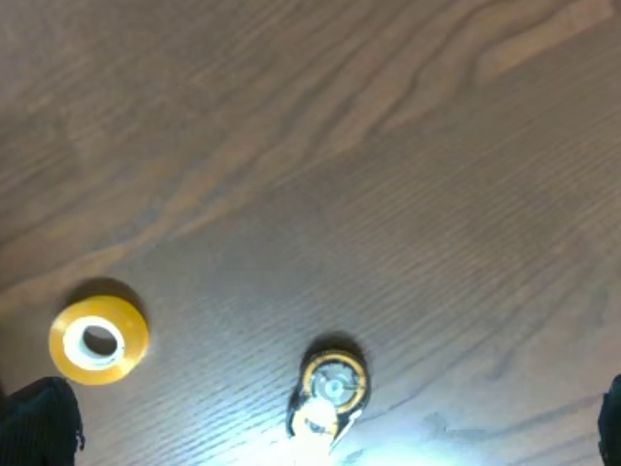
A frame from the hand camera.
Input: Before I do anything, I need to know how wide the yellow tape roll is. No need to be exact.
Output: 0.06 metres
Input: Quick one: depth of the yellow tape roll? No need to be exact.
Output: 0.33 metres
